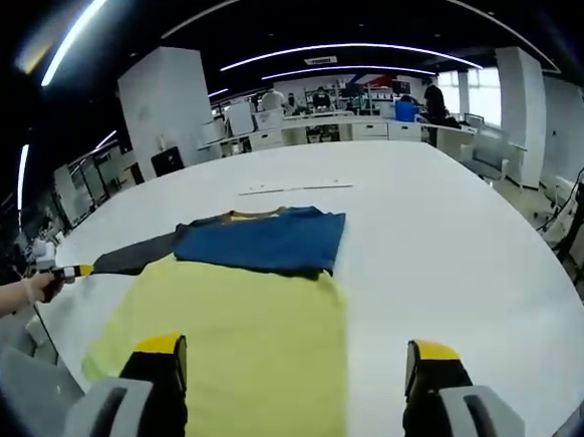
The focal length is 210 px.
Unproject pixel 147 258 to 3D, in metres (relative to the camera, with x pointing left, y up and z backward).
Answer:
(0.303, -0.074, -0.361)

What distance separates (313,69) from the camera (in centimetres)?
523.2

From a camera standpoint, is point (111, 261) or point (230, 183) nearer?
point (111, 261)

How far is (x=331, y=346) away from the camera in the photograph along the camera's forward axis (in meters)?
0.170

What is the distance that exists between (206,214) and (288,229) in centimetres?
25.2

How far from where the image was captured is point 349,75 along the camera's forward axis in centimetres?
517.9

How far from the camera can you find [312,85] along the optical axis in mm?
5505

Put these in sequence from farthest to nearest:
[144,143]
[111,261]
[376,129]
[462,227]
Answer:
[144,143] > [376,129] > [111,261] > [462,227]

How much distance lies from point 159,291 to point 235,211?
0.787 feet

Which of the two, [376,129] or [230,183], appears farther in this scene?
[376,129]

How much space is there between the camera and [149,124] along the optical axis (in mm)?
2274

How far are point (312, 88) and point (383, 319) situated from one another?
6759 mm

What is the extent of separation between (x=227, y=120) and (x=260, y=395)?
275.9 centimetres

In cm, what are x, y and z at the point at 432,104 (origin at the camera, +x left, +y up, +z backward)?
(-280.5, 240.8, -312.8)

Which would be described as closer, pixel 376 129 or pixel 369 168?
pixel 369 168

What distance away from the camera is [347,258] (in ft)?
0.918

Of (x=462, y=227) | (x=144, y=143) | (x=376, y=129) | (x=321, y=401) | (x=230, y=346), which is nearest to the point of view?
(x=321, y=401)

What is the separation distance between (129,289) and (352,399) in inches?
15.15

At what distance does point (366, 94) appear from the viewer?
4.955 m

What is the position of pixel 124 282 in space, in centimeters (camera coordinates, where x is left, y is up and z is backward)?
(33.3, -11.5, -30.9)

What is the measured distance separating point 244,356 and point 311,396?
0.258ft

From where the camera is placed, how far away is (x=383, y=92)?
4801 mm

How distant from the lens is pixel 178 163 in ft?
8.007
